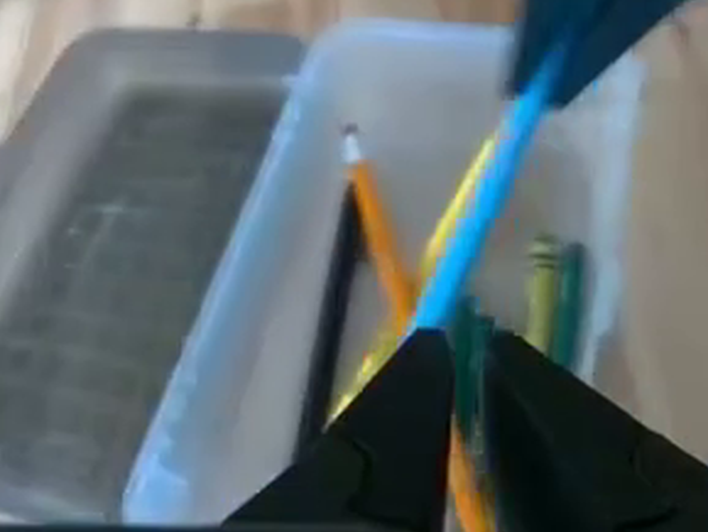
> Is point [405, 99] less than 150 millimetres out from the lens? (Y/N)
N
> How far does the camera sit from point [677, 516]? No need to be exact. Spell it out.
Fifty-nine millimetres
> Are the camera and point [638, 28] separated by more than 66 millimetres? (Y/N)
Y
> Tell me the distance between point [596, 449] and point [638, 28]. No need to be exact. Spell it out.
One hundred eighteen millimetres
